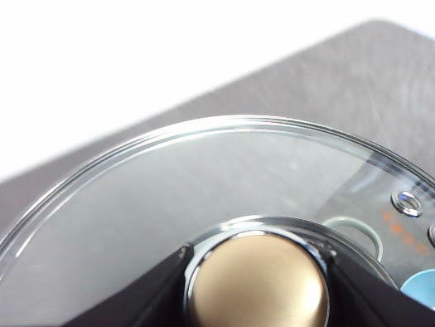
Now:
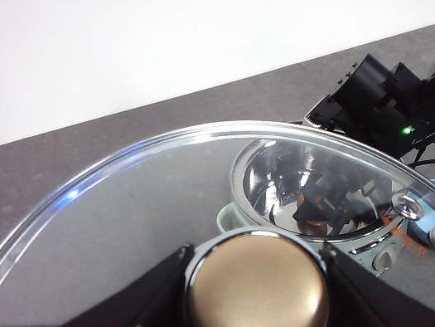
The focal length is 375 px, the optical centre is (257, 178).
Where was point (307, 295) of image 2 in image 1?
moved
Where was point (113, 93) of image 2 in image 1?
out of view
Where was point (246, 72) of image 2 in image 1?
[142, 114]
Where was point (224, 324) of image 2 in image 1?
moved
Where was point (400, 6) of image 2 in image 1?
[319, 10]
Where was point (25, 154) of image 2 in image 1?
out of view
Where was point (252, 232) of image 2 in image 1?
moved
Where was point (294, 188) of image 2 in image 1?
out of view
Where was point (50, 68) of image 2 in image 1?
out of view
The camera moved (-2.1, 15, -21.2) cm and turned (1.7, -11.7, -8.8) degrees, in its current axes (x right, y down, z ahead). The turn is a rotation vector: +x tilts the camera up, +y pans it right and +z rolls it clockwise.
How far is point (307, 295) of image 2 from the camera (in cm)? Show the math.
Same point in image 1: it moved, so can't triangulate
Depth by eye ~ 10.3 cm
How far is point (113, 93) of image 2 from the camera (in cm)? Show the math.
Same point in image 1: out of view, so can't triangulate
Depth by eye ~ 86.3 cm
